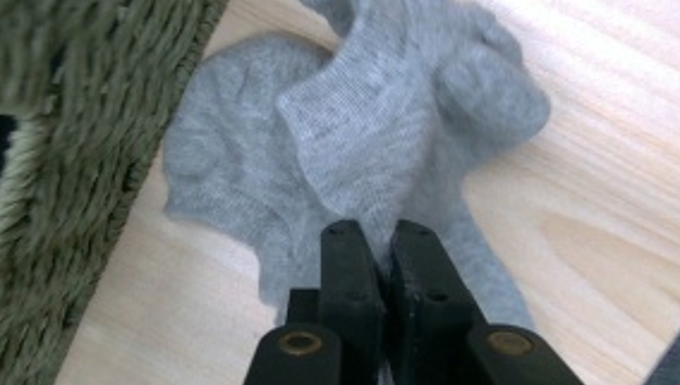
dist the crumpled grey sock located at 360,144 to pixel 415,17?
Answer:
About 3.3 cm.
dist pixel 209,223 to pixel 61,225?
Answer:
About 4.9 cm.
dist pixel 597,235 to pixel 118,63?
Answer:
About 15.1 cm.
dist pixel 264,82 to pixel 451,288?
Answer:
About 10.3 cm.
What's the distance from my viewpoint to pixel 451,288?
Answer:
About 8.4 cm.
Depth reading at pixel 61,225?
Answer:
About 13.8 cm.
what depth is the crumpled grey sock located at 360,144 at
Answer:
About 12.3 cm.
